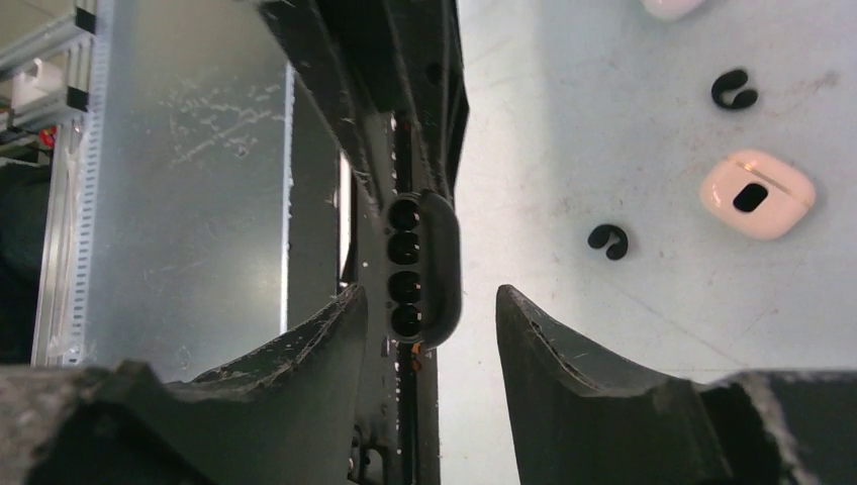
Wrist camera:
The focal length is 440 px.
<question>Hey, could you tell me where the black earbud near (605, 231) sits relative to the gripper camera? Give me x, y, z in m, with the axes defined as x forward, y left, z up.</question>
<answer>(0.297, -0.119, 0.008)</answer>
